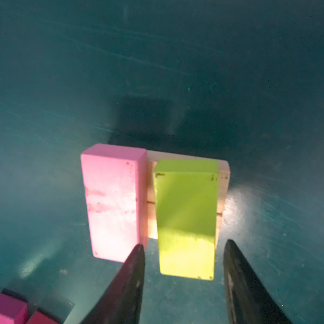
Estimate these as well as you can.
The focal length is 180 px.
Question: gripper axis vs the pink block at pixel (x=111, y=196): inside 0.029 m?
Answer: no

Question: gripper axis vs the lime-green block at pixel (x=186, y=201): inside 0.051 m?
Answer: yes

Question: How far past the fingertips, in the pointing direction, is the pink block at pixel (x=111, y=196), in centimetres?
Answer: 0.9 cm

